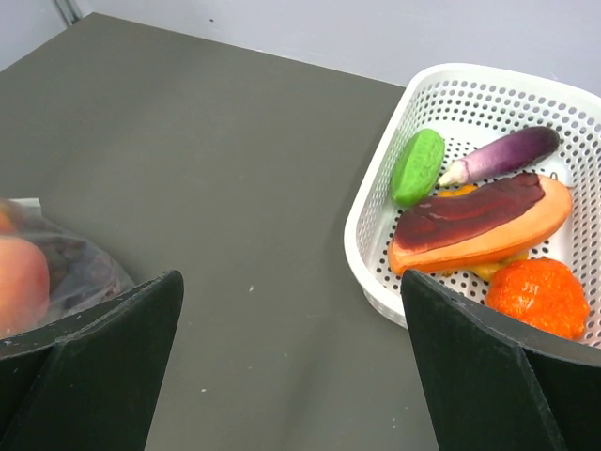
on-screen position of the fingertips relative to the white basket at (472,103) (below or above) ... below
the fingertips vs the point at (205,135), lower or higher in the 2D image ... lower
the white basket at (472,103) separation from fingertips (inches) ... 17.4
